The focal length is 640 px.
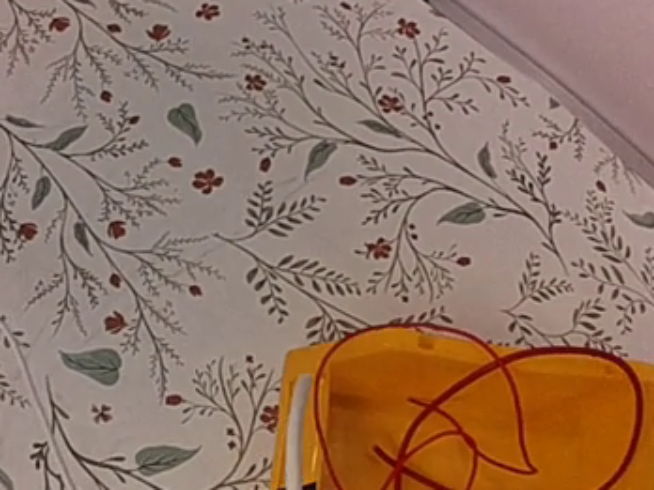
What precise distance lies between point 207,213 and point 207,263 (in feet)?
0.104

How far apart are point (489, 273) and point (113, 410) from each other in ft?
0.733

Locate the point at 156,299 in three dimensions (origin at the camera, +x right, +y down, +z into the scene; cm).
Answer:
(-9.1, 3.0, 33.6)

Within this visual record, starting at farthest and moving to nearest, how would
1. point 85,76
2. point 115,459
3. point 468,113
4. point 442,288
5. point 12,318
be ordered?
point 468,113, point 85,76, point 442,288, point 12,318, point 115,459

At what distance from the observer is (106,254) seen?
34.2cm

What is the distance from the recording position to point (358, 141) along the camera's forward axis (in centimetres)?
39.8

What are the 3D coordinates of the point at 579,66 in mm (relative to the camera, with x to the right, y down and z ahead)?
(193, -131, 446)

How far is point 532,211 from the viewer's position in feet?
1.294

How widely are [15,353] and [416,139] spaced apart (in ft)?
0.893

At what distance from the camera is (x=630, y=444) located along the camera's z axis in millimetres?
271

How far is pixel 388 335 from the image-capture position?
0.267m

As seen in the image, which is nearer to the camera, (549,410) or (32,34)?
(549,410)

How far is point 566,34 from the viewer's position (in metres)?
0.436

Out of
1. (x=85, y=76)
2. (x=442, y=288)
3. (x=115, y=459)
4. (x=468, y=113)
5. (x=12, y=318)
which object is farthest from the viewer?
(x=468, y=113)

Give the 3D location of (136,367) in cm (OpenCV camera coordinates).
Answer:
(-9.8, 6.4, 31.8)

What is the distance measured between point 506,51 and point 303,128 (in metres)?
0.176

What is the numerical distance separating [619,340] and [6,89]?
423 millimetres

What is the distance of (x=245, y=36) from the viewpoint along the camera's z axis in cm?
42.4

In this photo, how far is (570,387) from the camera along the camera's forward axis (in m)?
0.278

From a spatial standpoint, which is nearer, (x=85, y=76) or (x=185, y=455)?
(x=185, y=455)

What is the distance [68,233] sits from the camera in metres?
0.344

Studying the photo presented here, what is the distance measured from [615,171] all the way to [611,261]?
73 mm

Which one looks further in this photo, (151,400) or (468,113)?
(468,113)
